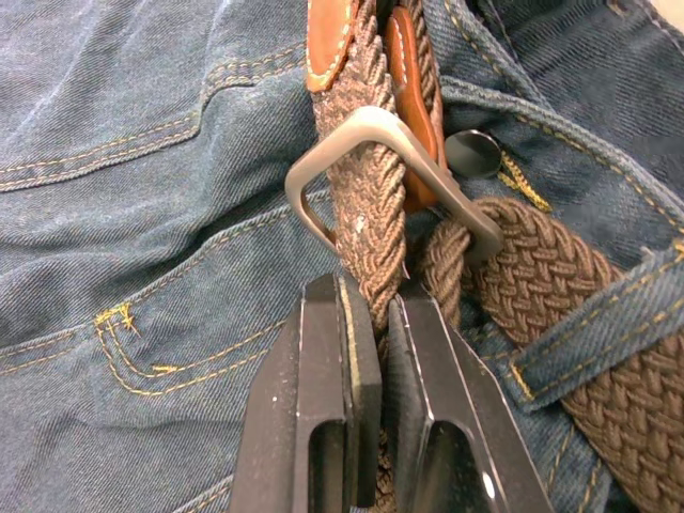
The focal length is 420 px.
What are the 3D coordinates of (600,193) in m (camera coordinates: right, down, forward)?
(0.057, -0.014, 0.091)

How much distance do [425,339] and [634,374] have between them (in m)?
0.043

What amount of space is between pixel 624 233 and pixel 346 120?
6.2 centimetres

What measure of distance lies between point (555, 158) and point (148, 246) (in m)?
0.124

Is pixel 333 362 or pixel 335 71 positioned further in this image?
pixel 335 71

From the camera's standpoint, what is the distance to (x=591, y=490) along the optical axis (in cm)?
8.3

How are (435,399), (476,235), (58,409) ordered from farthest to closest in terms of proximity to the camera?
(58,409) → (476,235) → (435,399)

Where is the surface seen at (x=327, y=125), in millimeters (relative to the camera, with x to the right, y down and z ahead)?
(-3, -30, 95)

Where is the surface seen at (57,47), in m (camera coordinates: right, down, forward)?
(-0.126, -0.094, 0.187)

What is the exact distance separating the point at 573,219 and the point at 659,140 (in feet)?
0.099

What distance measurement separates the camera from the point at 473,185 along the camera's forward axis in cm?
10.1

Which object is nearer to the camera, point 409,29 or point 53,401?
point 409,29

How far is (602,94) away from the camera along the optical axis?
0.104 meters

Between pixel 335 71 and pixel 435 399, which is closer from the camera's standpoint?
pixel 435 399

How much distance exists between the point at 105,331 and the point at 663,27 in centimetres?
18.7

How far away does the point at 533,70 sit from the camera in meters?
0.109

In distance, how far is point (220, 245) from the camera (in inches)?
5.34

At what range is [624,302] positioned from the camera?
77 mm

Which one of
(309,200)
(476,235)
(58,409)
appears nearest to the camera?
(476,235)

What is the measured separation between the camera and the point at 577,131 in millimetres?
90

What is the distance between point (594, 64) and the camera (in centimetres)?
10.4

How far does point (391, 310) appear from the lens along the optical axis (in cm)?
7.5

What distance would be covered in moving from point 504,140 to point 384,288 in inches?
1.88
